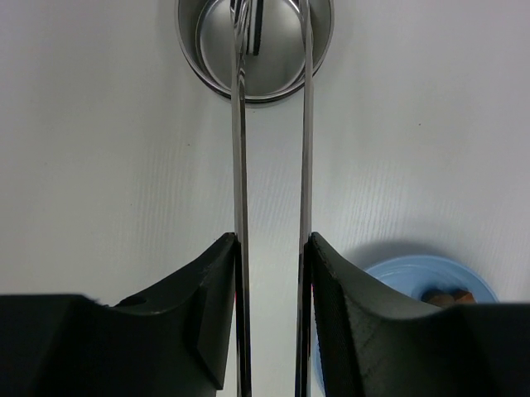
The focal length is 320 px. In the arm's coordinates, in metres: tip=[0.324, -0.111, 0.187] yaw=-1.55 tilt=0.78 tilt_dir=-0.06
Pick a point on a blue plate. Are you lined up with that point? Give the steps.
Blue plate: at (412, 275)
Spot straight below the gripper: (259, 201)
Error right in the picture: about 0.157 m
Error up in the picture: about -0.077 m
Picture right, in the arm's axes = (cos(yaw), sin(yaw)) = (cos(-1.55), sin(-1.55)) = (0.021, -1.000)
Picture up, in the arm's axes = (-sin(yaw), cos(yaw)) = (1.000, 0.021)
Move = error right * picture right + error up * picture up = 0.157 * (0.021, -1.000) + (-0.077) * (1.000, 0.021) = (-0.074, -0.159) m
Target = tip + move = (0.324, -0.111) + (-0.074, -0.159) = (0.250, -0.270) m
Length of the move = sqrt((-0.074)^2 + (-0.159)^2) = 0.175 m
Lined up (within 0.02 m)? 0.175 >= 0.02, so no
